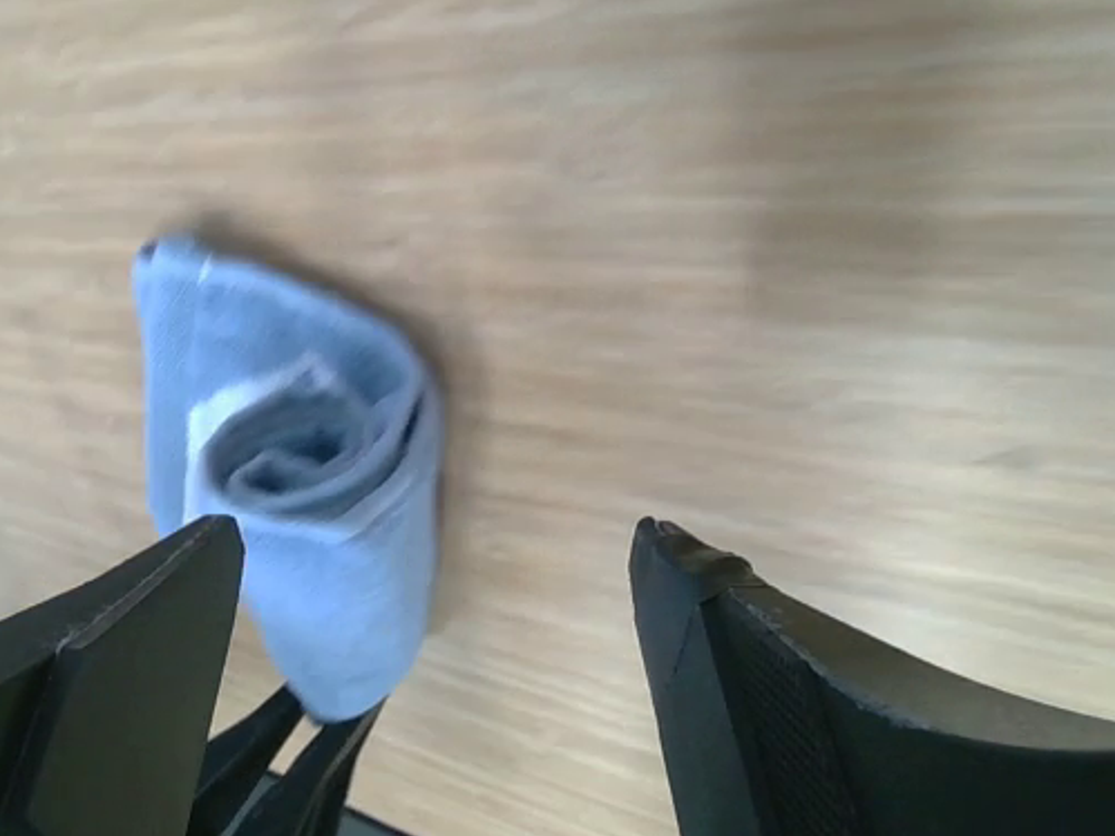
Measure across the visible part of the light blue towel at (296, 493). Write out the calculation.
Real span ≈ 13.6 cm
Edge pixels: (283, 275), (311, 714)
Apparent span = √((311 - 283)² + (714 - 275)²) = 440 px
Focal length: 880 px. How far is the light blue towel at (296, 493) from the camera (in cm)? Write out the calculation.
Depth = focal length · real span / apparent span = 880 · 13.6 / 440 = 27.2 cm
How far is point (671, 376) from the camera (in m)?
0.200
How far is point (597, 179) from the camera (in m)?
0.185
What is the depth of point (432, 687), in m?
0.323
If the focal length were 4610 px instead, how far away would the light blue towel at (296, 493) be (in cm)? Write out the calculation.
Depth = focal length · real span / apparent span = 4610 · 13.6 / 440 = 142.5 cm
